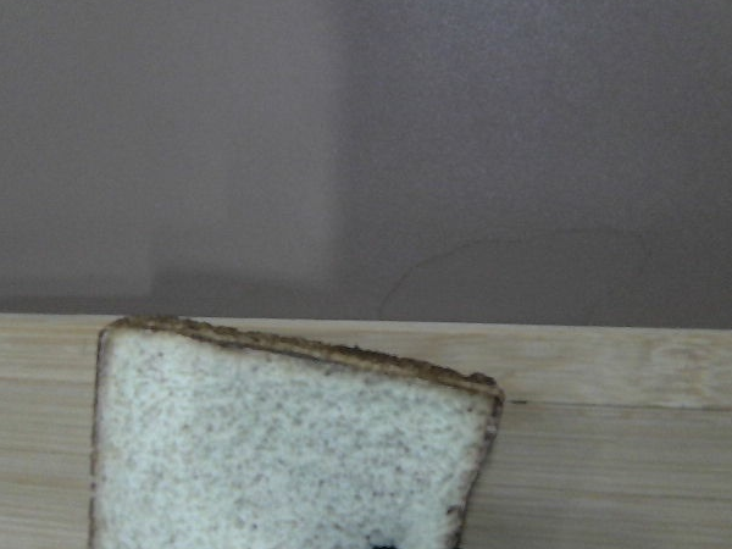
Looking at this photo, is the point at (100,445) or the point at (369,254) farther from where the picture was taken?
(a) the point at (100,445)
(b) the point at (369,254)
(b)
Find out if the point at (430,391) is farther than 20cm from the camera
(a) Yes
(b) No
(b)
I want to know how far the point at (153,494) is from the camera.
(a) 22cm
(b) 32cm
(c) 15cm
(c)
At what distance from the camera does the point at (148,471) appear?
(a) 8cm
(b) 14cm
(b)
What's the distance to the point at (183,538) from the camera position?
(a) 7cm
(b) 31cm
(c) 14cm
(c)
what depth is the point at (676,122) at
(a) 16cm
(b) 29cm
(c) 9cm
(a)
Please compute the straight-line distance between the point at (430,391) and the point at (183,538).
(a) 18cm
(b) 5cm
(c) 11cm
(d) 8cm
(d)
